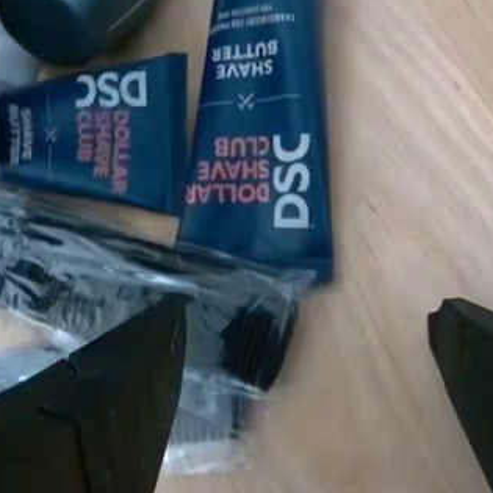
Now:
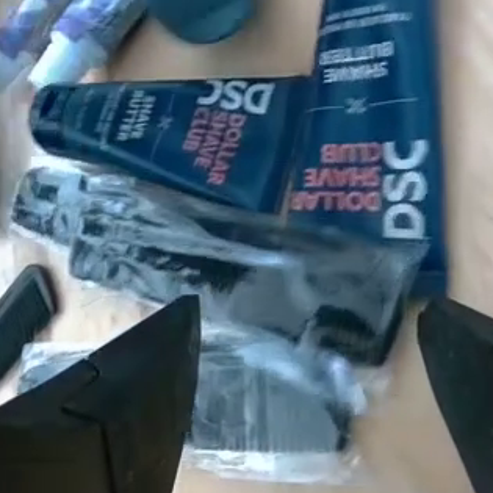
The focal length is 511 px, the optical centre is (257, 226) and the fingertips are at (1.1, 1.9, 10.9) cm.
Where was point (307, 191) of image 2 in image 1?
[200, 184]
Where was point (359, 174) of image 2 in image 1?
[249, 167]
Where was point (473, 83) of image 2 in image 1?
[355, 82]
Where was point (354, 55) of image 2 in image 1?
[242, 52]
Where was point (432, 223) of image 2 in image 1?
[318, 211]
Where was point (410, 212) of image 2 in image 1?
[297, 202]
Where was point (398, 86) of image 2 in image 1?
[284, 83]
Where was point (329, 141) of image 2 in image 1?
[221, 136]
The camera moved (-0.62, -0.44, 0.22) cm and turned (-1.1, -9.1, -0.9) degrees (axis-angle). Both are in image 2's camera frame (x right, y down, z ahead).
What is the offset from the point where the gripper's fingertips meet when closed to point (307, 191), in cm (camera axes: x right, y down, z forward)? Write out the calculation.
In image 1: (200, 184)
Lens distortion: small
With the camera's turn undone = (200, 184) rotated by (1.1, 9.1, 0.9) degrees = (282, 174)
Disparity in x = 282 - 307 = -25 px
Pixels from centre = 282 - 257 = 25 px
Depth = (focal length * move right - pixels from centre * move ahead) / disparity = (511 * (-0.62) - 25 * 0.22) / (-25) = (-316.82 - 5.5) / (-25) = -322.32 / (-25) = 12.9 cm
Right of the camera = (x - centre x) * depth / focal length = (307 - 257) * 12.9 / 511 = 1.3 cm
Down from the camera = (y - centre y) * depth / focal length = (191 - 226) * 12.9 / 511 = -0.9 cm
From the fingertips = (right, down, depth) - fingertips = (1.3, -0.9, 12.9) - (1.1, 1.9, 10.9) = (0.2, -2.8, 2.0) cm
Would closing now pinch that exact spot? no
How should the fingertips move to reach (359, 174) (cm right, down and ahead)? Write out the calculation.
In image 1: (249, 167)
Lens distortion: small
With the camera's turn undone = (249, 167) rotated by (1.1, 9.1, 0.9) degrees = (332, 157)
Disparity in x = 332 - 359 = -27 px
Pixels from centre = 332 - 257 = 75 px
Depth = (focal length * move right - pixels from centre * move ahead) / disparity = (511 * (-0.62) - 75 * 0.22) / (-27) = (-316.82 - 16.5) / (-27) = -333.32 / (-27) = 12.3 cm
Right of the camera = (x - centre x) * depth / focal length = (359 - 257) * 12.3 / 511 = 2.5 cm
Down from the camera = (y - centre y) * depth / focal length = (174 - 226) * 12.3 / 511 = -1.3 cm
From the fingertips = (right, down, depth) - fingertips = (2.5, -1.3, 12.3) - (1.1, 1.9, 10.9) = (1.4, -3.2, 1.4) cm
Would closing now pinch that exact spot? no
